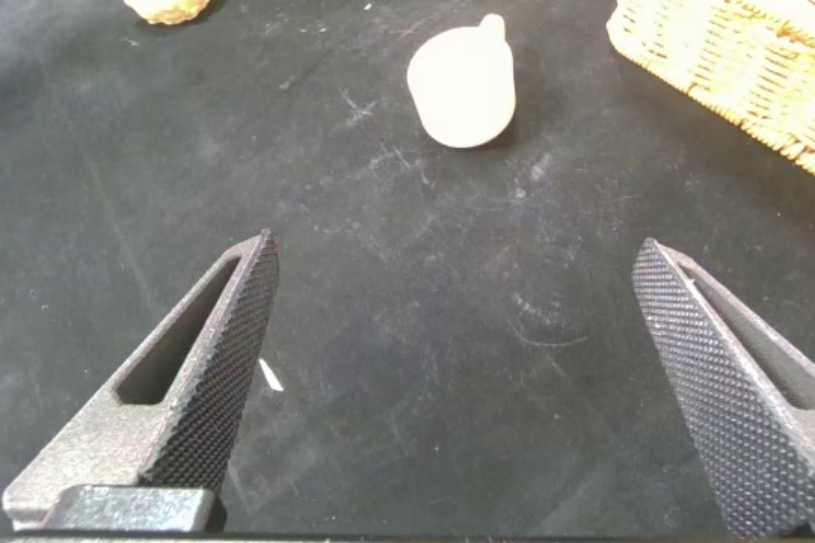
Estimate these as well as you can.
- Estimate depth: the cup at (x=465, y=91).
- Approximately 0.25 meters
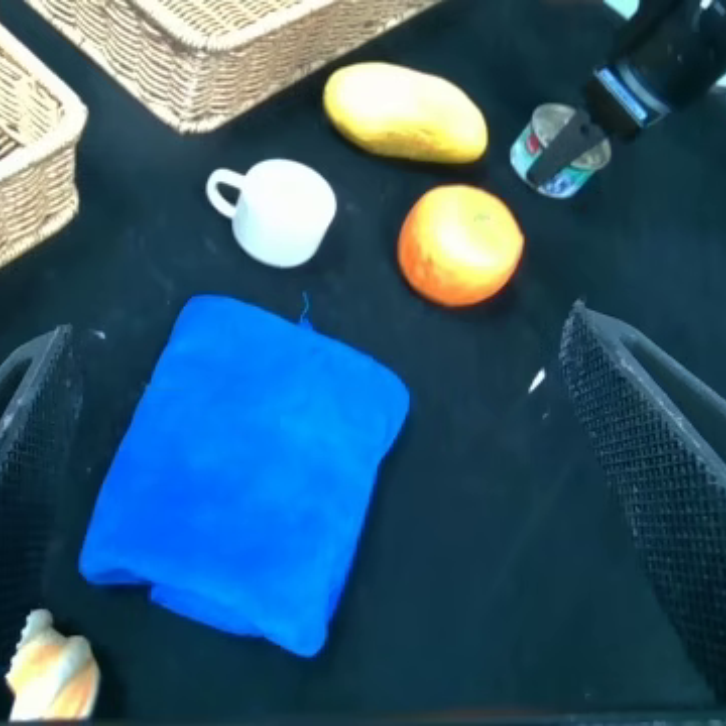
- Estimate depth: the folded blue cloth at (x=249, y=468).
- Approximately 0.29 meters
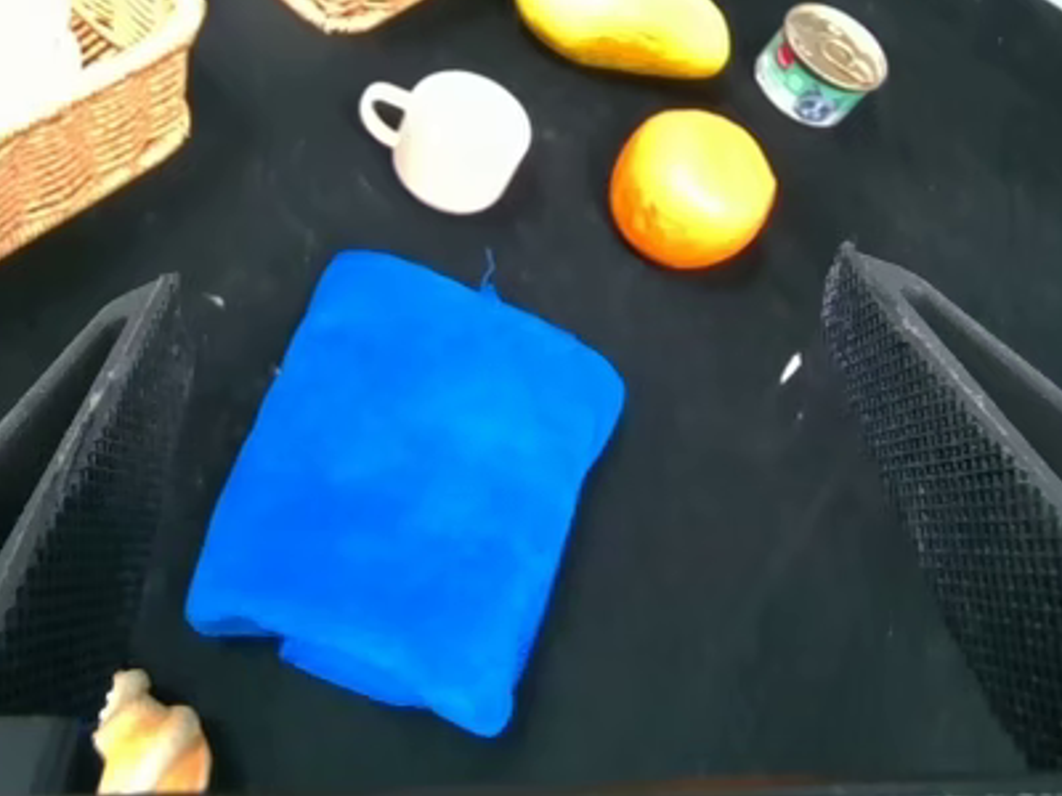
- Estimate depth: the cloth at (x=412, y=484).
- Approximately 0.29 meters
